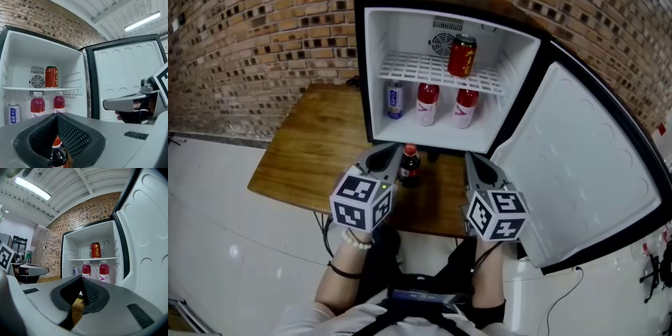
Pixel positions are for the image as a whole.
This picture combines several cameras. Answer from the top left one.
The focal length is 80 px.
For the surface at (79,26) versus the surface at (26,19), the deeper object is the surface at (79,26).
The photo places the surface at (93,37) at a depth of 5.2 feet.
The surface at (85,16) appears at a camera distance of 5.2 feet.
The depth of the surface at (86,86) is 1.4 feet.
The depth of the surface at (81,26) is 4.2 feet.
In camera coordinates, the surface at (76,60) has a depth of 1.4 feet.
